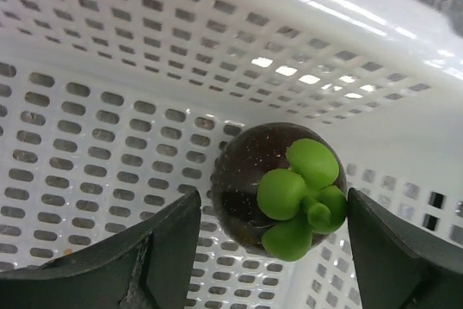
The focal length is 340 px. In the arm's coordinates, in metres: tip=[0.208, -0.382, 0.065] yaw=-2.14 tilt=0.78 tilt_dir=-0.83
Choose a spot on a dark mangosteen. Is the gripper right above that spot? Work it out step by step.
Dark mangosteen: pixel (244, 169)
Going straight down, the gripper lands at: (272, 199)
Offset right in the image ≈ -0.013 m
Offset up in the image ≈ 0.014 m
Image right, in the arm's axes = (cos(yaw), sin(yaw)) = (cos(-2.14), sin(-2.14)) = (-0.539, -0.842)
Image up, in the arm's axes = (-sin(yaw), cos(yaw)) = (0.842, -0.539)
Move = offset right × image right + offset up × image up = -0.013 × (-0.539, -0.842) + 0.014 × (0.842, -0.539) = (0.019, 0.003) m
Goal = tip + move = (0.208, -0.382) + (0.019, 0.003) = (0.227, -0.379) m
Distance to move = √(0.019² + 0.003²) = 0.019 m
Lined up (within 0.02 m)? 0.019 < 0.02, so yes
